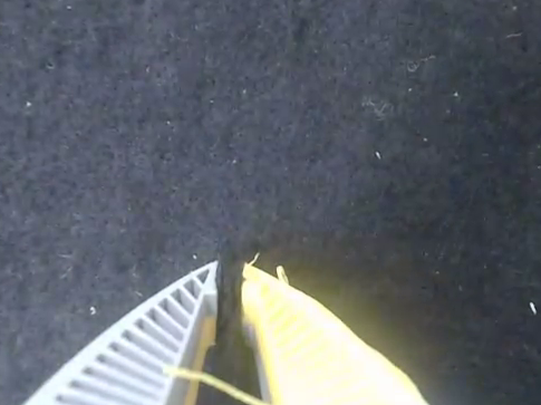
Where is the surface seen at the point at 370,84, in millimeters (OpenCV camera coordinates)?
(28, -33, 142)

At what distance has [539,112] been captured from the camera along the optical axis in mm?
143

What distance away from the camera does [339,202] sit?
0.460 ft

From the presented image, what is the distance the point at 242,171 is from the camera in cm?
14.0

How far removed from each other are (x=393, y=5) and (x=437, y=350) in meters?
0.097

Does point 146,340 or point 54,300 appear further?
point 54,300

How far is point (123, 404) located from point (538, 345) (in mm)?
112

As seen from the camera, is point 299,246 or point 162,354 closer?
point 162,354

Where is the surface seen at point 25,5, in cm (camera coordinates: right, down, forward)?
(-6.8, -5.5, 14.1)

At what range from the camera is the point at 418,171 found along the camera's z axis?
141mm

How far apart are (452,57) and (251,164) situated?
2.55 inches

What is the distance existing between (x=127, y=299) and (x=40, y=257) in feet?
0.085

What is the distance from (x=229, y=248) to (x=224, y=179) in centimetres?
1.9

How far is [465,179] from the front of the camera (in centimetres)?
14.1

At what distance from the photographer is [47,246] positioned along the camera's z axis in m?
0.138

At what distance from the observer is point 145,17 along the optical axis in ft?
0.464

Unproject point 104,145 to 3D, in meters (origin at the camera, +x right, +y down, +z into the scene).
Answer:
(-0.046, -0.016, 0.139)

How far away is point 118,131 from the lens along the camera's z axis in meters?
0.140

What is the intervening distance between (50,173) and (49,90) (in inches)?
0.90

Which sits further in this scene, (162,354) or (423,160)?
(423,160)

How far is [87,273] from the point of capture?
0.138 metres
